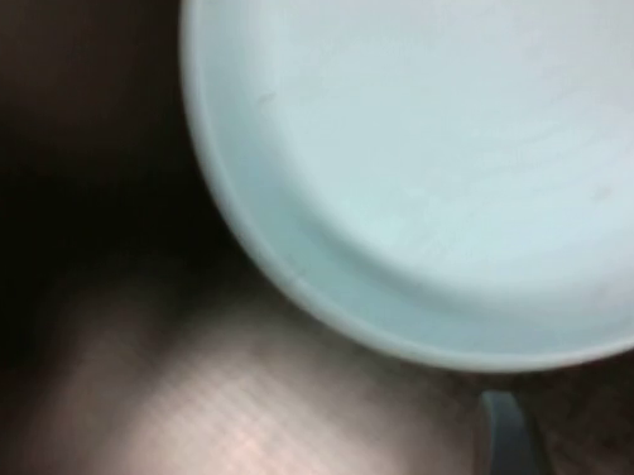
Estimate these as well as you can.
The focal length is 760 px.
- depth order the point at x=419, y=86 vs the point at x=82, y=225 - farther: the point at x=82, y=225
- nearer of the point at x=474, y=322 and the point at x=10, y=18: the point at x=474, y=322
- the point at x=364, y=139 depth: 22.8 cm
- the point at x=164, y=161 range from camera: 26.9 cm
- the point at x=325, y=204 camera depth: 23.4 cm
- measured distance the point at x=364, y=139 to the point at x=82, y=225: 11.7 cm
